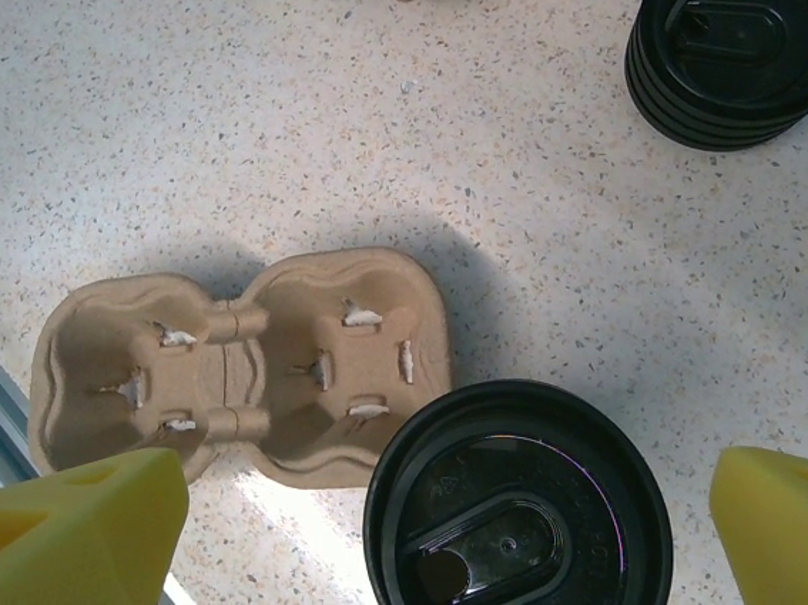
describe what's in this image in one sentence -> A brown two-cup carrier and a black lid sit between yellow gripper fingers over a speckled pale surface, with a stack of black lids at the top right.
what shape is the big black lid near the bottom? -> It's round.
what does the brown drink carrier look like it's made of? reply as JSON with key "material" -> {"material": "molded paper pulp"}
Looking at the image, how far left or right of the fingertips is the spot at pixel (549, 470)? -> 1.1 inches right.
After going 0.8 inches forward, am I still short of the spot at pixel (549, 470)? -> yes
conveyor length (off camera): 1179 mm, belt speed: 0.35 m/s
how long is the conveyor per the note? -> 1179 mm
